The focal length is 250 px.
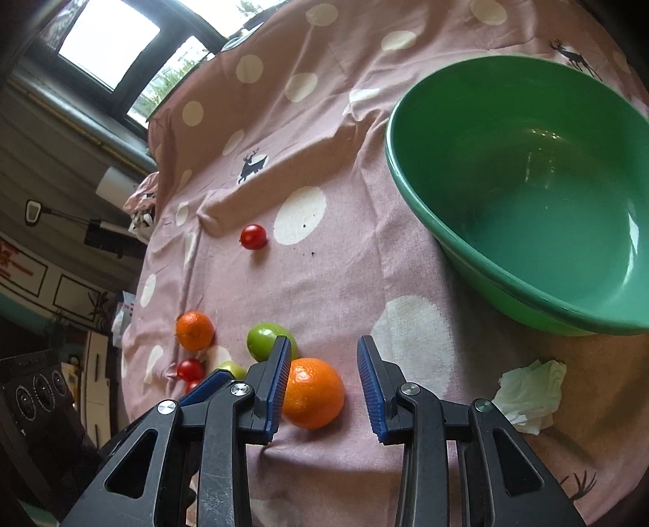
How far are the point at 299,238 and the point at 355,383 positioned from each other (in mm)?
144

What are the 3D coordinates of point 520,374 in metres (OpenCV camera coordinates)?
(0.101, 0.049, 0.091)

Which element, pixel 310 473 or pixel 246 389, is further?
pixel 310 473

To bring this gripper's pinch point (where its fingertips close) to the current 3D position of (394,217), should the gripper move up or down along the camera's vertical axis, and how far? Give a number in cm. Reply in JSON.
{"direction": "up", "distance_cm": 7.6}

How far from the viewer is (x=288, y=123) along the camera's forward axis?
14.00 inches

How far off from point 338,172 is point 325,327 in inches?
6.17

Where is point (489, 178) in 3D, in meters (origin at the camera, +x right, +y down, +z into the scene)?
(0.124, -0.075, 0.146)

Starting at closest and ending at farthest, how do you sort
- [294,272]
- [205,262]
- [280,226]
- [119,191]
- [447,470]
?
[447,470]
[294,272]
[280,226]
[205,262]
[119,191]

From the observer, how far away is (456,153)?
0.150 m

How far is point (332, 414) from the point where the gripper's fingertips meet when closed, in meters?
0.042

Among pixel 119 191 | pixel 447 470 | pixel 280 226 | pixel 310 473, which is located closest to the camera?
pixel 447 470

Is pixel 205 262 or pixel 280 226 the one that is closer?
pixel 280 226

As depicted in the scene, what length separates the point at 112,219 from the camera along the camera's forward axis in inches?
38.76

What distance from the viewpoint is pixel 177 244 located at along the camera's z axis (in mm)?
387

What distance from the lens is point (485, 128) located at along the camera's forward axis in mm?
139

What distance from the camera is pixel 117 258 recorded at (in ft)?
4.847

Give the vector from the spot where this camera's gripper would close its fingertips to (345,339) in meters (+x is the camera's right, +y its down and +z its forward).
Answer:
(0.014, 0.005, 0.039)

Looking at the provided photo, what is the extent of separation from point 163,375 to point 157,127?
614mm

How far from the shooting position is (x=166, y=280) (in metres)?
0.374

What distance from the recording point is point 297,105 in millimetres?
353

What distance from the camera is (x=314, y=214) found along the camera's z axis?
0.239 m

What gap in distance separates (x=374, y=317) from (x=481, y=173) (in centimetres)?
13.4

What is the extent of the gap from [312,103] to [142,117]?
1.270 m

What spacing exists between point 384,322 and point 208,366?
7.90 inches

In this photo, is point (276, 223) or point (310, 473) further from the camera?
point (276, 223)

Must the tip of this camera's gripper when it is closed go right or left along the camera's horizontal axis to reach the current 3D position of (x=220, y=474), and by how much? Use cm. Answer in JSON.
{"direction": "left", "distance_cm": 2.6}

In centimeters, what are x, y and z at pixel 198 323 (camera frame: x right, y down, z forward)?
(-13.0, 4.7, 23.4)
